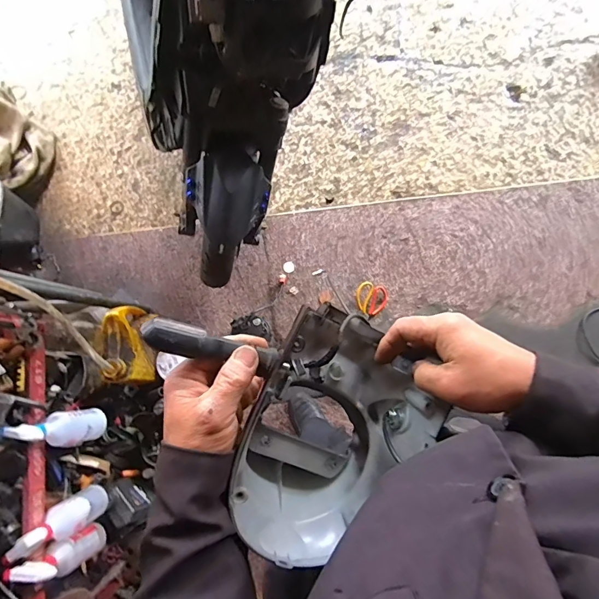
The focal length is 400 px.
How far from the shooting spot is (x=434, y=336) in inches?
12.96

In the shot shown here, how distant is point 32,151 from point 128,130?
1.111 feet

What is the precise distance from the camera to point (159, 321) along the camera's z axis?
30.1 cm

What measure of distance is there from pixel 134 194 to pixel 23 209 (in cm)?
35.9

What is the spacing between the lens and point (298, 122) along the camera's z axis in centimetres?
154.1

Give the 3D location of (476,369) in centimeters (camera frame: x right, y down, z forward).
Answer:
(13.4, 5.3, 30.3)

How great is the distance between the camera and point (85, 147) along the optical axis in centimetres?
151.5

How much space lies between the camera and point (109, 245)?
1.429 metres

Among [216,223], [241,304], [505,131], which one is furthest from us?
[505,131]

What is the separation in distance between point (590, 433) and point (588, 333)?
4.505 feet

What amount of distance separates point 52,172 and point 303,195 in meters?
0.932

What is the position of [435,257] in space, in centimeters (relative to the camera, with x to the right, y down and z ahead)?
(48.1, -15.0, 142.4)

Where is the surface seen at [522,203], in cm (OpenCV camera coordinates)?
(82.4, -35.5, 148.7)

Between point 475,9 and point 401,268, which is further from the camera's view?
point 475,9

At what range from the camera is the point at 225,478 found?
29.3 centimetres

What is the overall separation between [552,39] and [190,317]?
1.802m

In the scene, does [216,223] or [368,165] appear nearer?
[216,223]

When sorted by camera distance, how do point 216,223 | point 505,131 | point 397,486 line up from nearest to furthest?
point 397,486, point 216,223, point 505,131

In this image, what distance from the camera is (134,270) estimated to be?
1415 mm

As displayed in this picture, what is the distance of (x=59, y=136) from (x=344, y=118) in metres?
1.085

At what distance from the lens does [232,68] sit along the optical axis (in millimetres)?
786

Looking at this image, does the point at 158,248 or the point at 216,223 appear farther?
the point at 158,248

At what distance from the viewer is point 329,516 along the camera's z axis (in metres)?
0.356
